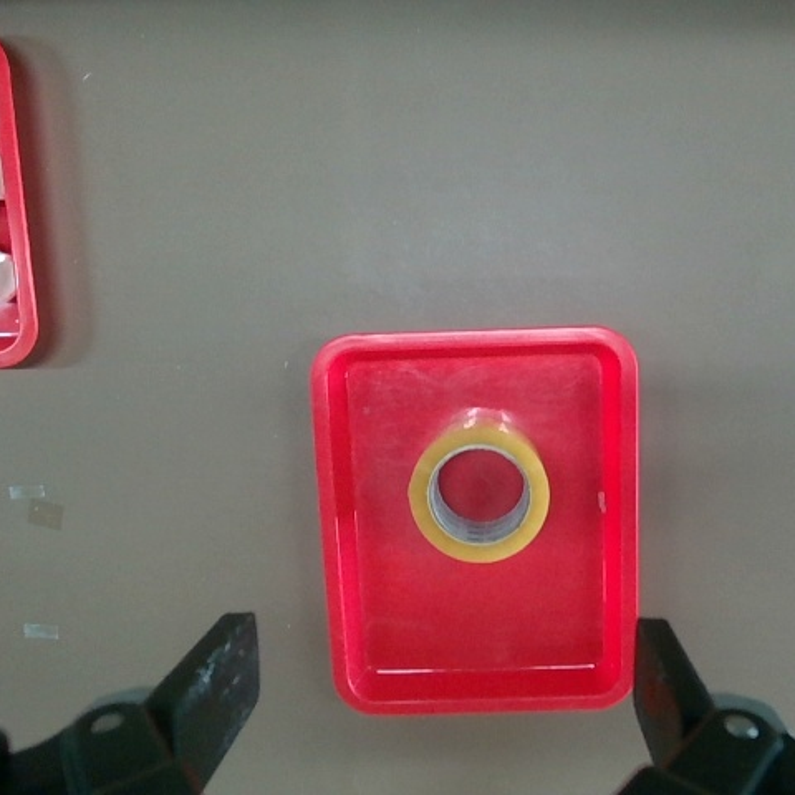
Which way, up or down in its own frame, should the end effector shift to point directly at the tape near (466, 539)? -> down
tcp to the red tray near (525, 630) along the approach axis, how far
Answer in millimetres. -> 399 mm
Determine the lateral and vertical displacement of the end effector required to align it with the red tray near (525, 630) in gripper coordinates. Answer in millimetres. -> right: 43 mm, down: 197 mm
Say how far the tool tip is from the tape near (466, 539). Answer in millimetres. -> 366 mm
